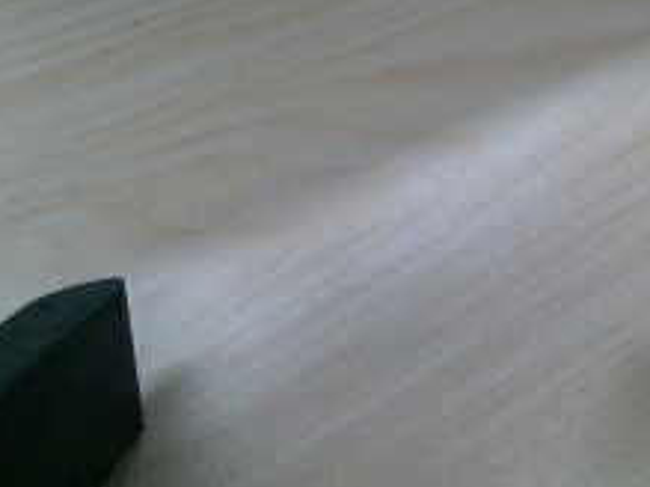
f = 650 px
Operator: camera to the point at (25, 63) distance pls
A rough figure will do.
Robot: 22cm from the camera.
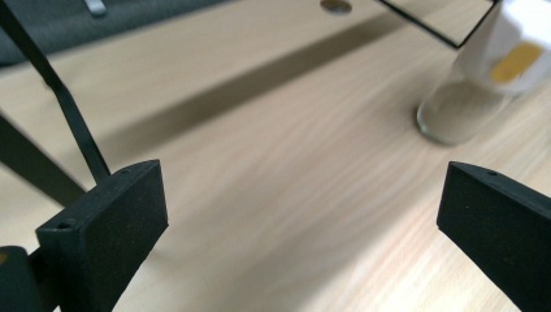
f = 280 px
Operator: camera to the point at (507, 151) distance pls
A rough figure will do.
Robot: 38cm from the camera.
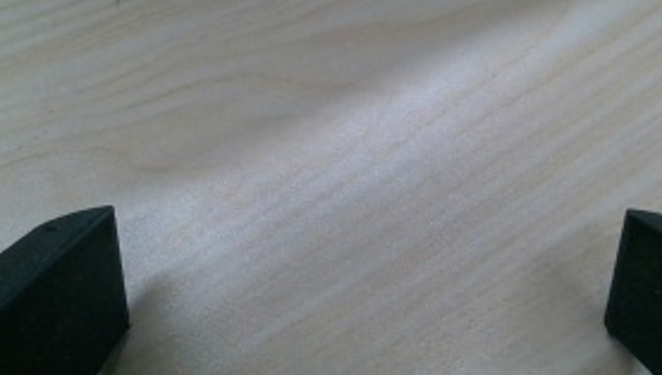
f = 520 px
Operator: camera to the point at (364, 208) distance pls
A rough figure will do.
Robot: 18cm from the camera.
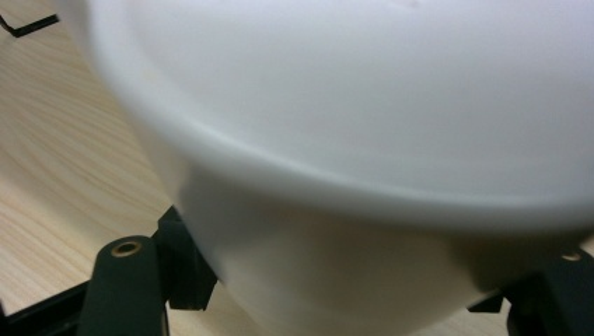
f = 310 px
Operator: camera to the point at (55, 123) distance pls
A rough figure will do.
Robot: 24cm from the camera.
